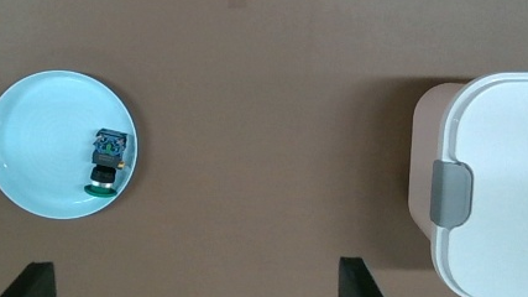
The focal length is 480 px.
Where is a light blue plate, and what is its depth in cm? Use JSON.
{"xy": [46, 119], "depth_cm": 59.2}
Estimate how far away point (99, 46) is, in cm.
58.8
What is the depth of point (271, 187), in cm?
61.4
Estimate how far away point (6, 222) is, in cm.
60.8
